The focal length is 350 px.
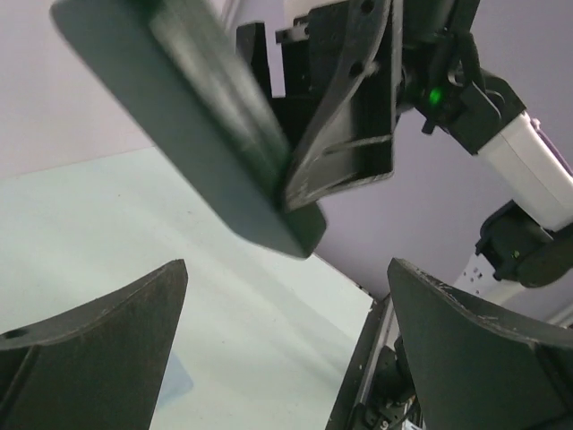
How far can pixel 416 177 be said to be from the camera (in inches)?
31.75

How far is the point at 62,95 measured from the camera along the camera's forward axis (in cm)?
61.6

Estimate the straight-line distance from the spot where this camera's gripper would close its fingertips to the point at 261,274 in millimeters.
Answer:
615

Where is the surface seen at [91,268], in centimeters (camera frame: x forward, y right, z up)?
(56.8, -32.4, -8.3)

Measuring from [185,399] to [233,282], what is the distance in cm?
24.8

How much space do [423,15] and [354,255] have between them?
0.73 meters

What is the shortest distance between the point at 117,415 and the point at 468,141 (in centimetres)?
32.6

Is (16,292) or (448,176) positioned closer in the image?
(16,292)

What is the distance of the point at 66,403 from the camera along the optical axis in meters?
0.07

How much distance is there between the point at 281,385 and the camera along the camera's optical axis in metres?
0.57

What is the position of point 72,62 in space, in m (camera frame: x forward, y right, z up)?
(0.596, -0.373, 0.268)

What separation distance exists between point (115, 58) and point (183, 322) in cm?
49.7

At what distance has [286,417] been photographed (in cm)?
52.8

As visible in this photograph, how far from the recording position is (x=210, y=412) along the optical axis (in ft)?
1.58

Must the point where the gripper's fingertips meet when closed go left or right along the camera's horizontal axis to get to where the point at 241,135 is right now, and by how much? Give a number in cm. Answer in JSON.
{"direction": "left", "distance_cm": 2.0}

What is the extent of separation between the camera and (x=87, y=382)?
7.7cm

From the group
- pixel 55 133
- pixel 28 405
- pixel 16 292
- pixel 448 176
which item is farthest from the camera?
pixel 448 176

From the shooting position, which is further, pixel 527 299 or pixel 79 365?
pixel 527 299

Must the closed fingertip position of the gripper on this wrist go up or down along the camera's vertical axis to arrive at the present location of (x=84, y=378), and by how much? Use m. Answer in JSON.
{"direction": "down", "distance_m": 0.018}

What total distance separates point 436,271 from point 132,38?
34.15 inches

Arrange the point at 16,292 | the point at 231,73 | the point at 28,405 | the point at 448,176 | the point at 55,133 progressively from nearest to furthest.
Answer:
the point at 28,405
the point at 231,73
the point at 16,292
the point at 55,133
the point at 448,176

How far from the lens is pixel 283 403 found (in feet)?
1.78

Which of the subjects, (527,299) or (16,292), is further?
(527,299)

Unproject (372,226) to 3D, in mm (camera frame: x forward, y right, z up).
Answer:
(888, 211, -21)

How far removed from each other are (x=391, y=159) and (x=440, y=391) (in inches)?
5.64

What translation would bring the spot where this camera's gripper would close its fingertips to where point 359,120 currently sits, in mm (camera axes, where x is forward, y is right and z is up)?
(60, 44, 76)

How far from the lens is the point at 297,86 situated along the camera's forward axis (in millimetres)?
262
